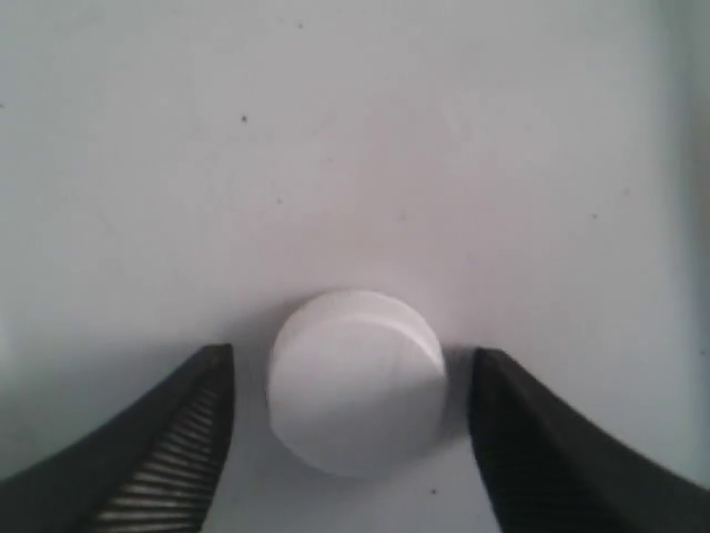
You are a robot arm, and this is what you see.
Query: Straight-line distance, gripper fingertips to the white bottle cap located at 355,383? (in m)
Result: Approximately 0.012 metres.
